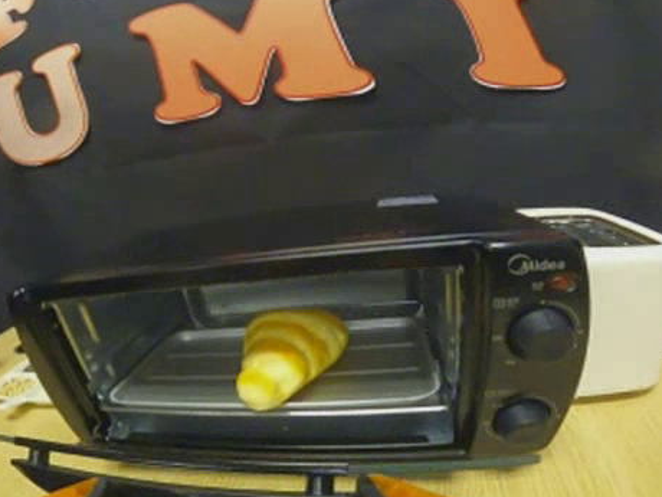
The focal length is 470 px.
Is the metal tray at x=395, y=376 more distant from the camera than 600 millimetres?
no
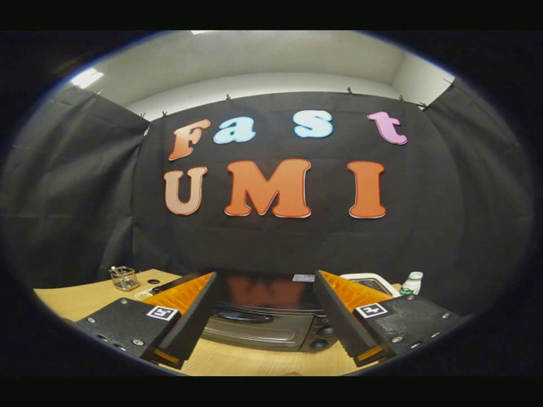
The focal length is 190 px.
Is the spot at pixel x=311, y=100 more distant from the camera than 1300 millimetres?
no
